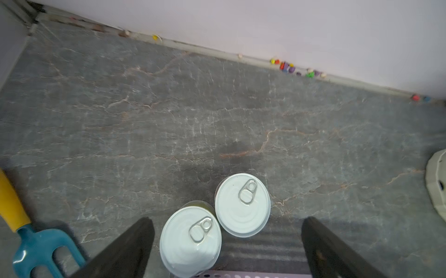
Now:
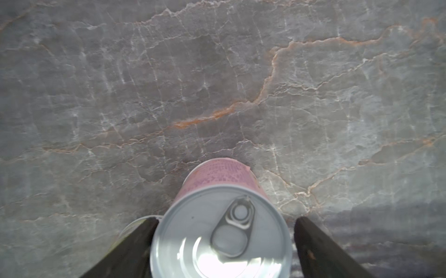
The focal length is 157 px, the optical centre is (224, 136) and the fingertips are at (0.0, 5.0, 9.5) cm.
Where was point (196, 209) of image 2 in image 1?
[233, 182]
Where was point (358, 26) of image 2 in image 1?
[304, 127]
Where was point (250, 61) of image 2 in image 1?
[257, 133]
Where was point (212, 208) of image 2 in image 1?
[241, 182]
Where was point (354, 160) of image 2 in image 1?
[306, 189]
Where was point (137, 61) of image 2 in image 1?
[208, 125]
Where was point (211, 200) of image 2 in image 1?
[239, 179]
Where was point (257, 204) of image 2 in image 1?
[258, 183]
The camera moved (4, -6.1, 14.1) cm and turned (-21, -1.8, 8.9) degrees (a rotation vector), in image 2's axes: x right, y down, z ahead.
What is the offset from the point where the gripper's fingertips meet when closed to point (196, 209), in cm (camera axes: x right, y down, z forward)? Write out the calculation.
Match in image 1: (233, 182)
Lens distortion: small
Without the rotation = (233, 182) rotated by (21, 1.8, -8.9) degrees = (240, 121)
Parallax in y = 121 − 209 = -88 px
Pixels from centre = 121 − 136 = -15 px
Depth = (focal length × move down − pixels from centre × move ahead) / parallax = (157 × (-6.1) − (-15) × 14.1) / (-88) = (-957.7 − (-211.5)) / (-88) = -746.2 / (-88) = 8.5 cm
Right of the camera ≈ -1.5 cm
Down from the camera ≈ 3.7 cm
Offset = (right, down, depth) − fingertips = (-1.5, 3.7, 8.5) − (0.0, 5.0, 9.5) = (-1.5, -1.3, -1.0) cm
Between the fingers? maybe
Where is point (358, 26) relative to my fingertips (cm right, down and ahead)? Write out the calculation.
Match in image 1: (304, 127)
Lens distortion: small
Without the rotation = (304, 127) rotated by (21, 1.8, -8.9) degrees = (312, 50)
Parallax in x = 312 − 358 = -46 px
Pixels from centre = 312 − 224 = 88 px
Depth = (focal length × move right − pixels from centre × move ahead) / parallax = (157 × 4 − 88 × 14.1) / (-46) = (628 − 1240.8) / (-46) = -612.8 / (-46) = 13.3 cm
Right of the camera ≈ 11.3 cm
Down from the camera ≈ -8.9 cm
Offset = (right, down, depth) − fingertips = (11.3, -8.9, 13.3) − (0.0, 5.0, 9.5) = (11.3, -13.9, 3.8) cm
Between the fingers? no
